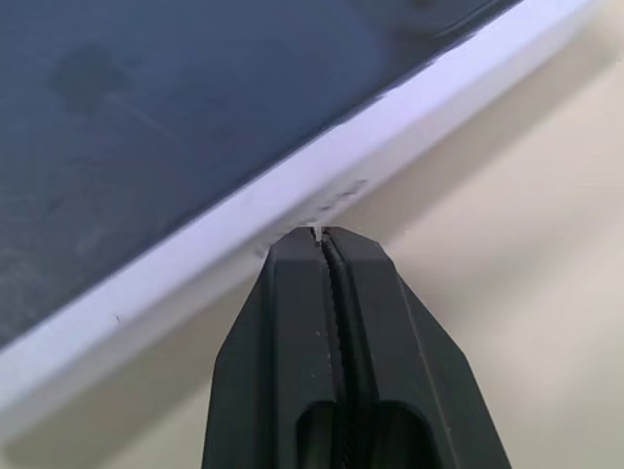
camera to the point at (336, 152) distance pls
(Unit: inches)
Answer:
It's 3.7 inches away.
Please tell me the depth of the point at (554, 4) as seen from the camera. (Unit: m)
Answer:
Depth: 0.104 meters.
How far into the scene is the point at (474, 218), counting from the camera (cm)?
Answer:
The depth is 12.2 centimeters.
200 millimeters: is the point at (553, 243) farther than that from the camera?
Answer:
no
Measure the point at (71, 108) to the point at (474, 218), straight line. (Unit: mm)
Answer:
That's roughly 89 millimeters.
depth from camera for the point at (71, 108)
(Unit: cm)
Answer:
About 9.2 centimeters.
